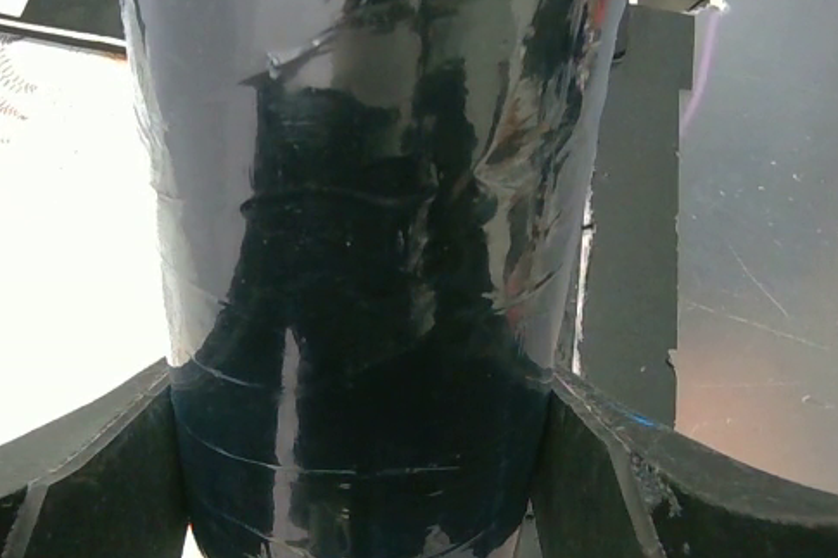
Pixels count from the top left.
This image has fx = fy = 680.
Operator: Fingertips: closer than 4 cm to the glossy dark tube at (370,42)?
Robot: nope
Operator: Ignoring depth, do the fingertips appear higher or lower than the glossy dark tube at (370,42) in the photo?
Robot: lower
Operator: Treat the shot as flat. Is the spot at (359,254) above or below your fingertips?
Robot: above
